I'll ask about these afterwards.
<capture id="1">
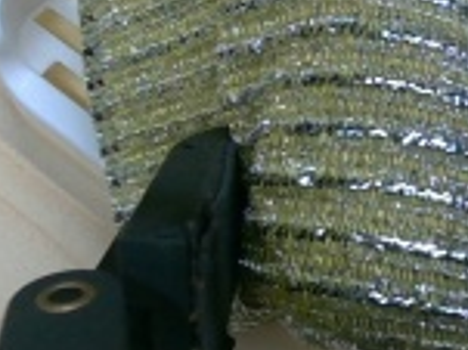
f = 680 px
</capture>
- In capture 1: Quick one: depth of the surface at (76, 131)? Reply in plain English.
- I'd estimate 6.0 in.
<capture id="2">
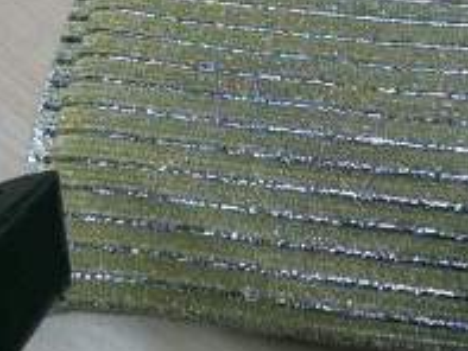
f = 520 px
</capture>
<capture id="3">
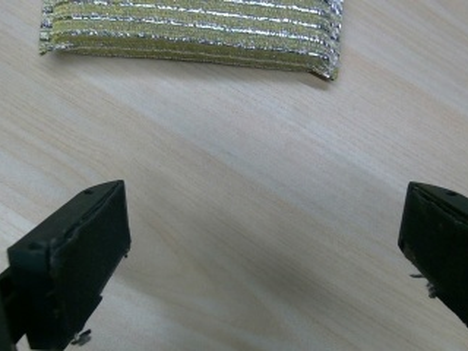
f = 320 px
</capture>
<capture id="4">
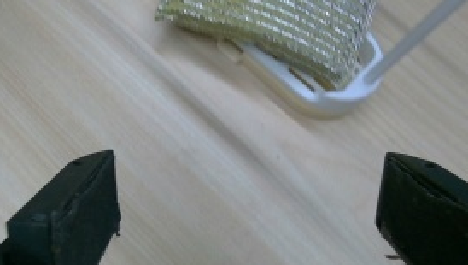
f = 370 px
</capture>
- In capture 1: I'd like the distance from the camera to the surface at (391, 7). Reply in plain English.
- Approximately 3.4 in.
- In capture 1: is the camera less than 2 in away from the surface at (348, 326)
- no
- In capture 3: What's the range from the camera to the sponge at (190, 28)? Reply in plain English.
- Estimated at 5.3 in.
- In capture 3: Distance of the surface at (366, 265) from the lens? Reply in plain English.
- It's 5.3 in away.
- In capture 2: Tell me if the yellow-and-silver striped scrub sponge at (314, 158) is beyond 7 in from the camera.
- no
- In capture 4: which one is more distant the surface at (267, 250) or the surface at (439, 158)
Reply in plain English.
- It's the surface at (439, 158).
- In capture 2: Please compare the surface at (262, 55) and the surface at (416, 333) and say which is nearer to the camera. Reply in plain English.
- That's the surface at (416, 333).
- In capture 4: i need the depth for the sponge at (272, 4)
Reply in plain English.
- Roughly 8.8 in.
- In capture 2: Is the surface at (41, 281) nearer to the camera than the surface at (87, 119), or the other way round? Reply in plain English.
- The surface at (41, 281) is closest.
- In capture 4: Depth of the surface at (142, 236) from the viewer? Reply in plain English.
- Maybe 7.6 in.
